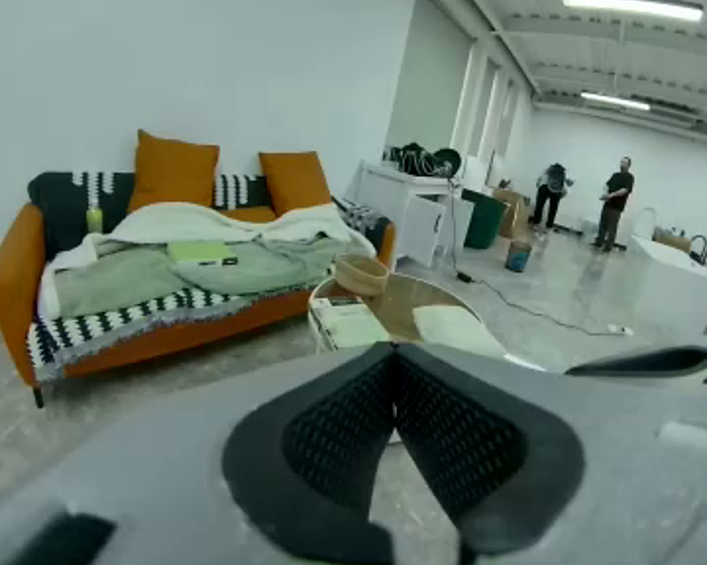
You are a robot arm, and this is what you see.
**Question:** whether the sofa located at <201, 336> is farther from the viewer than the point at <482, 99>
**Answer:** no

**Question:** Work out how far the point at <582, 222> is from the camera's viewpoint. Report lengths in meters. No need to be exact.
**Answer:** 4.48 meters

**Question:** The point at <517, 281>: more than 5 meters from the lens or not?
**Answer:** no

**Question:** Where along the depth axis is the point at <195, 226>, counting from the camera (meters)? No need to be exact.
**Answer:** 1.17 meters

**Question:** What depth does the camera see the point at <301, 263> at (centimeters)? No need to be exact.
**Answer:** 129 centimeters

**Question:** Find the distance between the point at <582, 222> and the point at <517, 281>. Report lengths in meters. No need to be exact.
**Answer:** 3.45 meters

